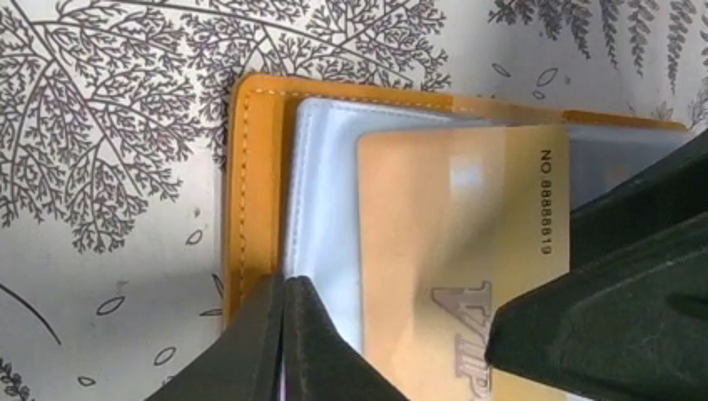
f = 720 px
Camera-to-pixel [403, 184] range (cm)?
16.2
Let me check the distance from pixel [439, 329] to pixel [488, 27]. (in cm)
7.9
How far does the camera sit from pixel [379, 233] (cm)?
16.1
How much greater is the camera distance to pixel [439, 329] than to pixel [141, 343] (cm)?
3.0
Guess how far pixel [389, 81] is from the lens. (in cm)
17.1
